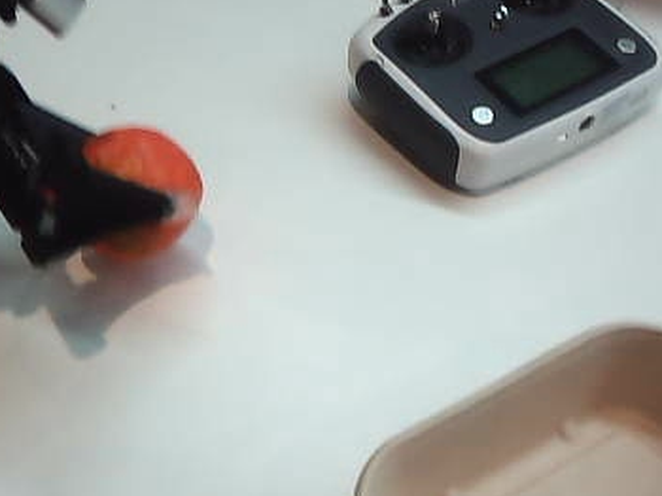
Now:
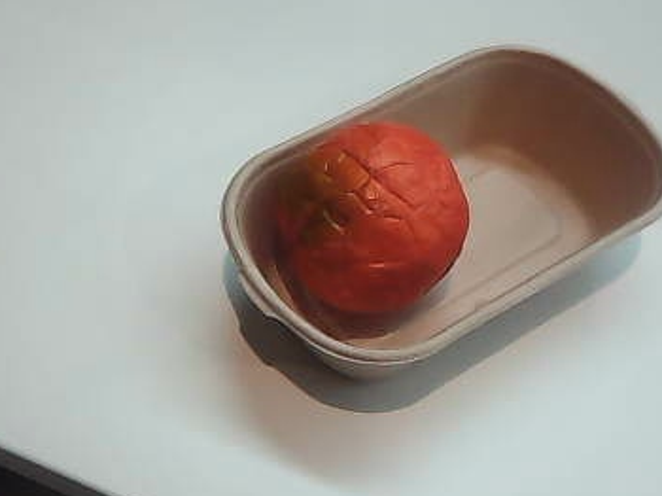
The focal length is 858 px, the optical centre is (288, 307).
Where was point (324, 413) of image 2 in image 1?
out of view
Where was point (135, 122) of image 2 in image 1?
[271, 382]
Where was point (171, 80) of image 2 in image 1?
[304, 338]
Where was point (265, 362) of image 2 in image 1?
out of view
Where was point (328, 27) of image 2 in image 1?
[451, 281]
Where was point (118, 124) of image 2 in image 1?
[255, 384]
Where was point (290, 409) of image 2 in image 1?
out of view
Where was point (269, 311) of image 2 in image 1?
out of view
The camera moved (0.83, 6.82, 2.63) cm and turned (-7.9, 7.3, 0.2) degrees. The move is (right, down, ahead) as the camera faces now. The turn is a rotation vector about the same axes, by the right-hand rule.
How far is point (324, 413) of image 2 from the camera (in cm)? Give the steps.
Same point in image 1: out of view, so can't triangulate
Depth by eye ≈ 34.2 cm
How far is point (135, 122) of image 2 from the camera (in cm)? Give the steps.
Same point in image 1: (271, 382)
Lens distortion: small
Corrected for the turn = (271, 382) rotated by (7.9, -7.3, -0.2) degrees = (161, 264)
Disparity in y = 264 − 122 = 142 px
Pixels from centre = 264 − 307 = -43 px
Depth = (focal length × move down − pixels from centre × move ahead) ÷ disparity = (858 × 6.82 − (-43) × 2.63) ÷ 142 = (5851.56 − (-113.09)) ÷ 142 = 5964.65 ÷ 142 = 42.0 cm
